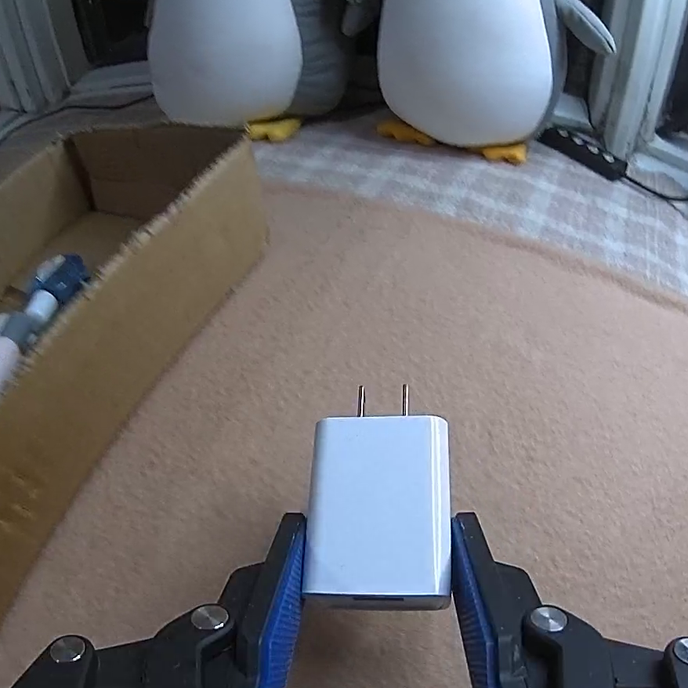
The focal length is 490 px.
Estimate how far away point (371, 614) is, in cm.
14.4
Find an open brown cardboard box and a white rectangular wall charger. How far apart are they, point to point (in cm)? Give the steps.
Open brown cardboard box: pixel (7, 477), depth ≈ 12.2 cm
White rectangular wall charger: pixel (378, 512), depth ≈ 10.9 cm
Difference across the image ≈ 12.0 cm
Depth difference = 12.2 − 10.9 = 1.3 cm
Distance = √(difference across the image² + depth difference²) = √(12.0² + 1.3²) = 12.1 cm
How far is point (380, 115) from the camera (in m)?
0.339
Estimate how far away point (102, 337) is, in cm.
14.6
